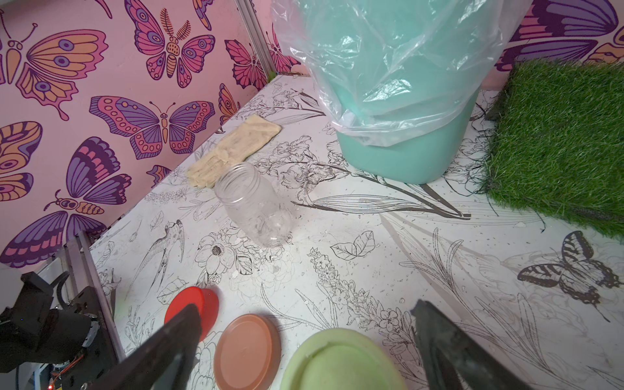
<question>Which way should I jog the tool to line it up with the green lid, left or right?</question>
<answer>right</answer>
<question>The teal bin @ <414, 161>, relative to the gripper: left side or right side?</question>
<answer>right</answer>
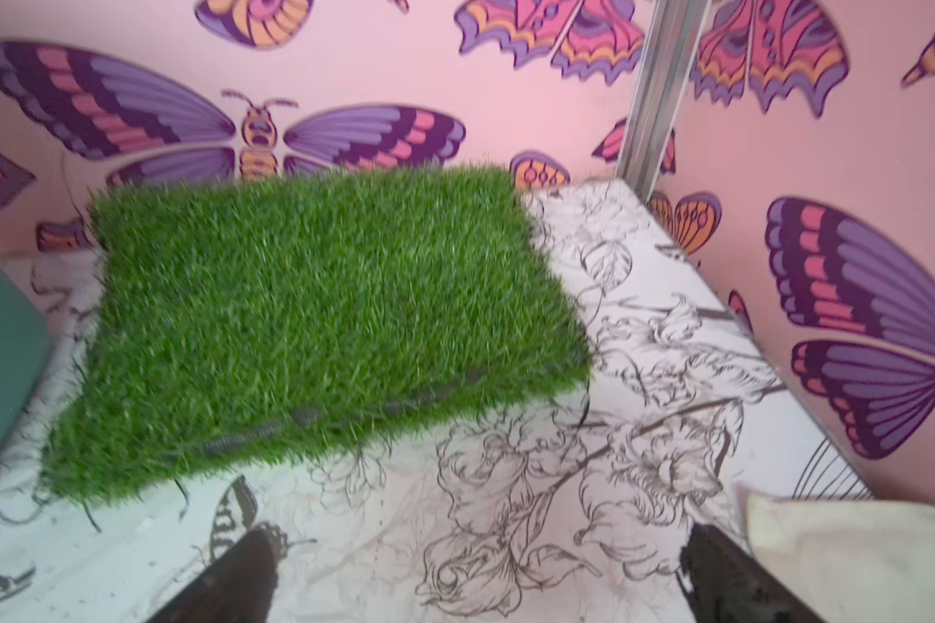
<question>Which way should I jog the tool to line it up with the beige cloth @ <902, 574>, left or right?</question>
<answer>right</answer>
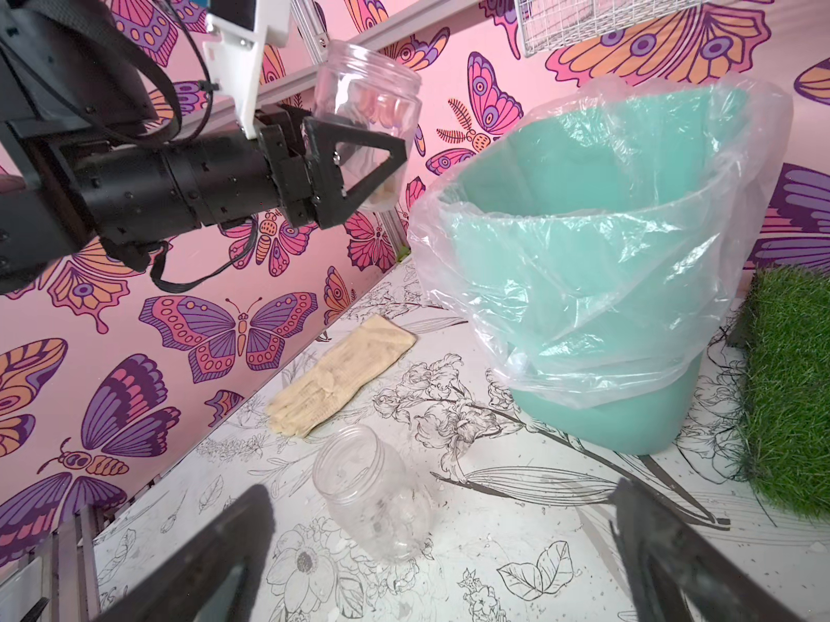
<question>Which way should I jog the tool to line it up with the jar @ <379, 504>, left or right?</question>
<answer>left</answer>
